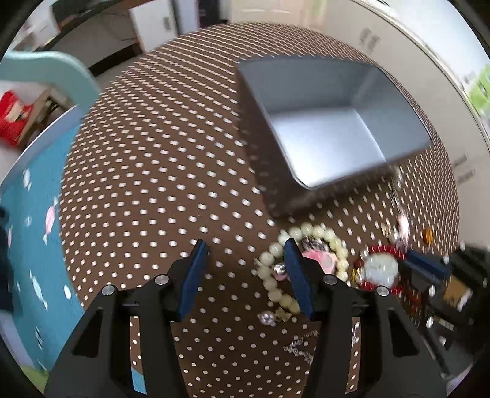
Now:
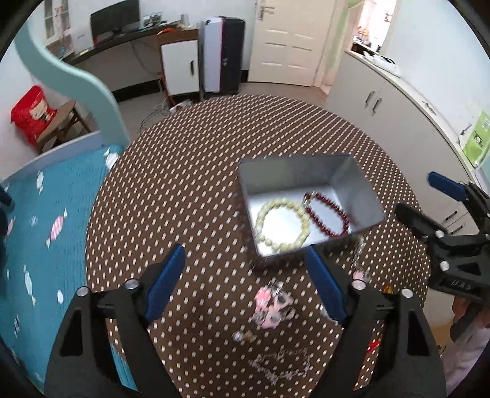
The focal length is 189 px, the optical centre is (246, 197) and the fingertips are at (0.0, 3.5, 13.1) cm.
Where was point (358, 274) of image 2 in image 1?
[400, 213]
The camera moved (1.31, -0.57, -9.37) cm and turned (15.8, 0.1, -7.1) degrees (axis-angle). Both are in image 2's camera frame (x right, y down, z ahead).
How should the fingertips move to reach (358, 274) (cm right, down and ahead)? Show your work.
Same point in image 1: (400, 213)
Lens distortion: too large to triangulate
Estimated depth ≈ 18.4 cm
Right of the camera ≈ 13.6 cm
Down from the camera ≈ 9.2 cm
Offset = (right, down, depth) − fingertips = (13.6, 9.2, 18.4) − (0.0, 3.5, 13.1) = (13.6, 5.7, 5.3) cm
Between the fingers? no
